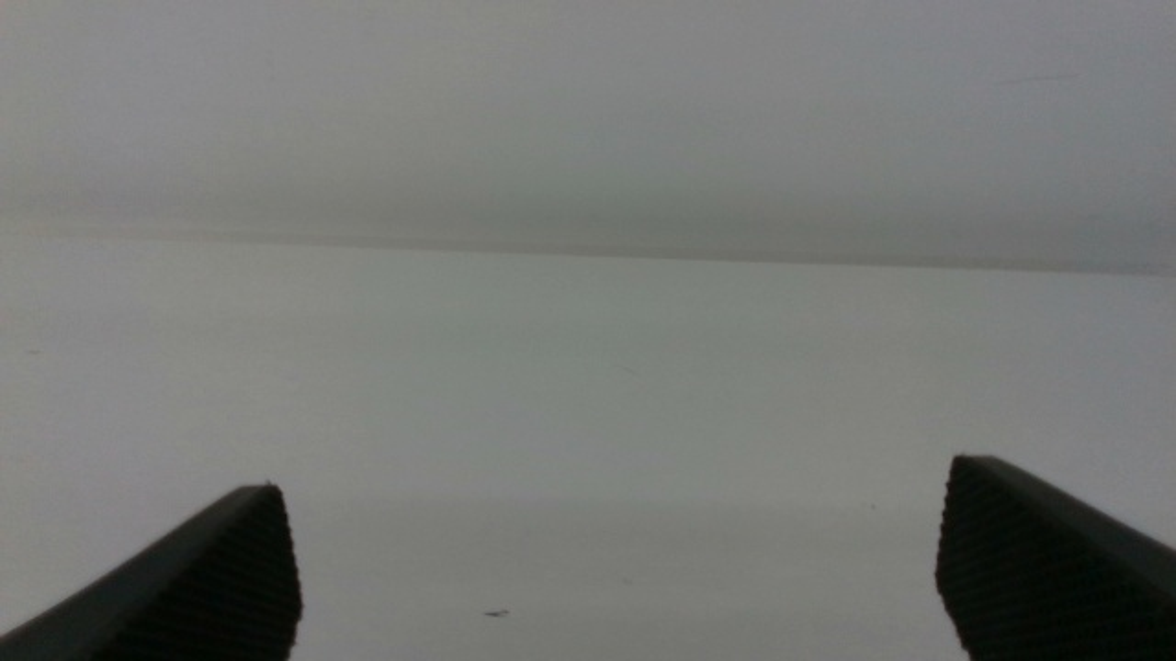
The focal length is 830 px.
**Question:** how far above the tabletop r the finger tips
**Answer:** 19.8 cm

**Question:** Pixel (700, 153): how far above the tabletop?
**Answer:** 5.3 cm

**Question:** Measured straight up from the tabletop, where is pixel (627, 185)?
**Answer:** 2.1 cm

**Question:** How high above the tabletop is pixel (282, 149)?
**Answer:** 2.7 cm

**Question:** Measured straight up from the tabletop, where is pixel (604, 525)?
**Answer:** 0.0 cm

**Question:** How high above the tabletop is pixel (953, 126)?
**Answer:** 9.1 cm

